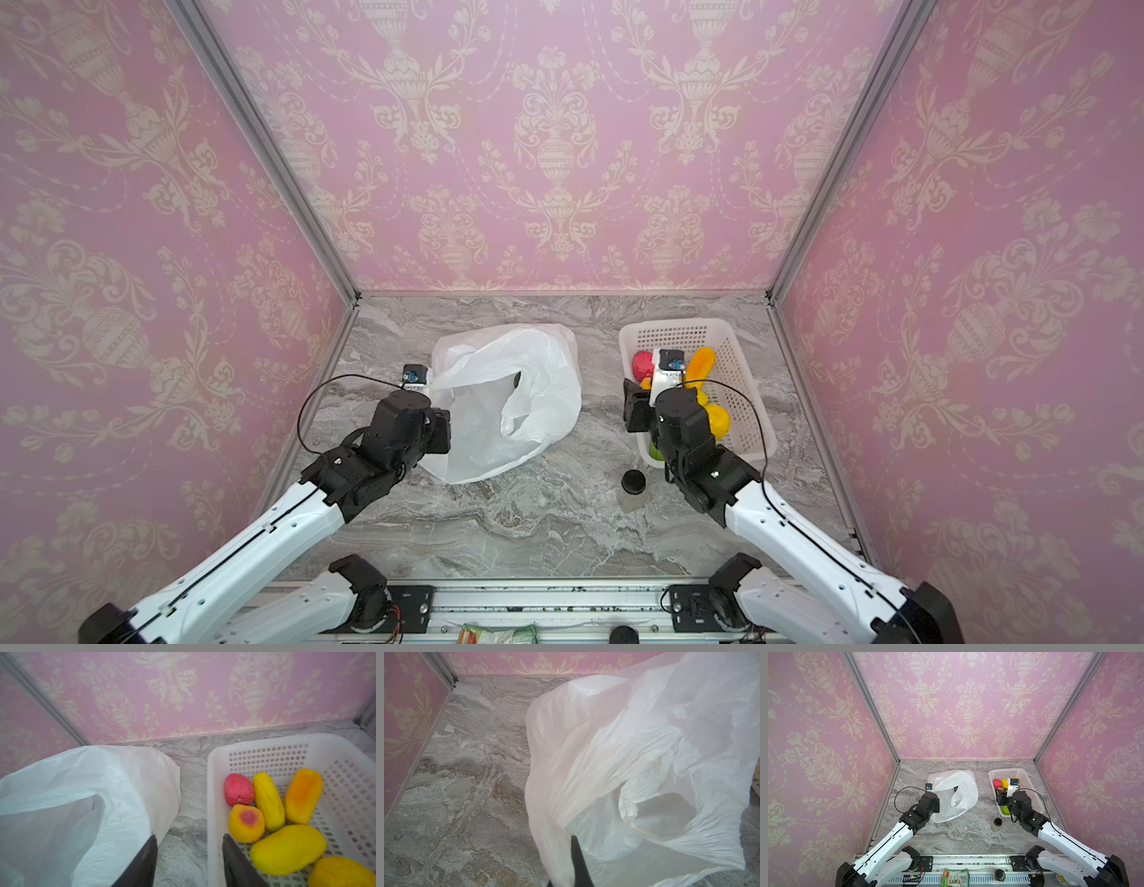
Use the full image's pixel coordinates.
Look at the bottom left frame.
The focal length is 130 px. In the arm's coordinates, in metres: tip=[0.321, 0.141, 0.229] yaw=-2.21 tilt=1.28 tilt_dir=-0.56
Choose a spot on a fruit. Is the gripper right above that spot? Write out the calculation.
Fruit: pixel (289, 849)
Where the gripper would land: (209, 873)
Gap right in the image ≈ 0.119 m
Gap up in the image ≈ 0.029 m
Image right, in the arm's axes = (cos(yaw), sin(yaw)) = (cos(-2.21), sin(-2.21)) = (-0.597, -0.803)
Image up, in the arm's axes = (-sin(yaw), cos(yaw)) = (0.803, -0.597)
Move = gap right × image right + gap up × image up = 0.119 × (-0.597, -0.803) + 0.029 × (0.803, -0.597) = (-0.048, -0.113) m
Goal = tip + move = (0.321, 0.141) + (-0.048, -0.113) = (0.273, 0.028) m
Distance to move = √((-0.048)² + (-0.113)²) = 0.123 m
Lined up (within 0.02 m)? 0.123 ≥ 0.02, so no
